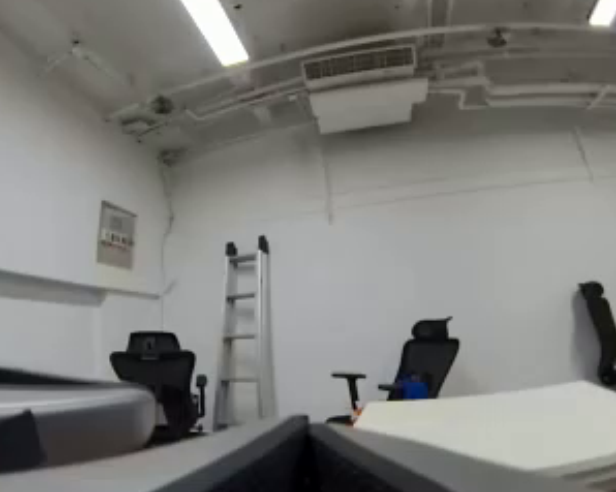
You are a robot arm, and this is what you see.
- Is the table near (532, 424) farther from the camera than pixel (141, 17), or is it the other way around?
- pixel (141, 17)
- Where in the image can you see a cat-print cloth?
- cat-print cloth not found
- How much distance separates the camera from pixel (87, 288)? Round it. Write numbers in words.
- two hundred twenty-two centimetres
